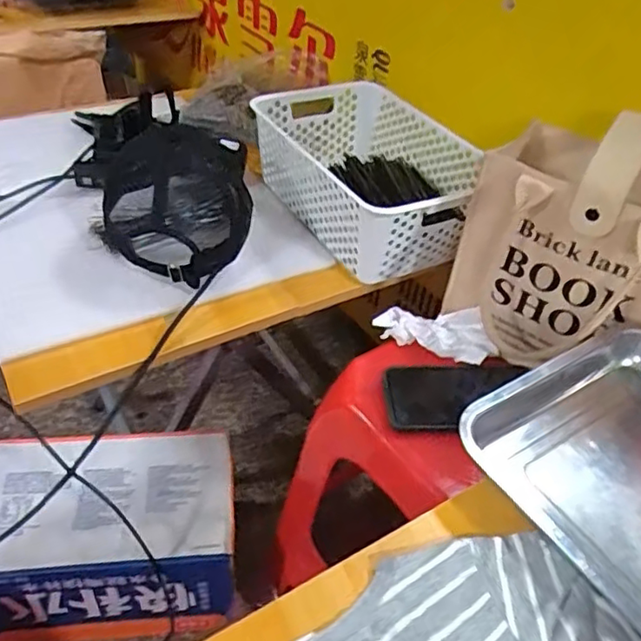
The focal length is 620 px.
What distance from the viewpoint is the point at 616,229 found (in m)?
0.555

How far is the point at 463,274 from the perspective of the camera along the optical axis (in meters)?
0.682

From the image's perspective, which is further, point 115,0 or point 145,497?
point 115,0

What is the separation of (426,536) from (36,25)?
1081 mm

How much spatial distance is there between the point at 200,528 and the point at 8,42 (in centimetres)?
80.2

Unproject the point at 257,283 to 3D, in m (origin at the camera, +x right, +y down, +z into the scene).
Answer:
(-0.072, -0.042, 0.717)

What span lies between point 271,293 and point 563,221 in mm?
315

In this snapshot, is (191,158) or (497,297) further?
(191,158)

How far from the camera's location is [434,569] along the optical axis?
16.53 inches

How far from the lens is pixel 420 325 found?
70.4 cm

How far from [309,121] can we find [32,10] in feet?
2.038

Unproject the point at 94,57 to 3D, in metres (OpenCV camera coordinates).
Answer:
(-0.418, -0.485, 1.153)

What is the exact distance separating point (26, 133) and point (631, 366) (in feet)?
2.678

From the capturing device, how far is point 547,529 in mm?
450

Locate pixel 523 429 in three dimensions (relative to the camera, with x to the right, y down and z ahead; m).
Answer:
(0.166, 0.089, 0.511)

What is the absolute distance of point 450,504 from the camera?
465 mm

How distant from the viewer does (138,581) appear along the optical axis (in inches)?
30.96

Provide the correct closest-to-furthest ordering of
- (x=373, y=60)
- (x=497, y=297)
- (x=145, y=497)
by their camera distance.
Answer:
(x=497, y=297), (x=145, y=497), (x=373, y=60)

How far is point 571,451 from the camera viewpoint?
1.657 feet

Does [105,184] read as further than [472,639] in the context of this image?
Yes

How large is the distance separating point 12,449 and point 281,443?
18.09 inches

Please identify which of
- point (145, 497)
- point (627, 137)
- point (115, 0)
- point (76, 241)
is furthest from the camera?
point (115, 0)

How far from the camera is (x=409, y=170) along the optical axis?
0.839 m
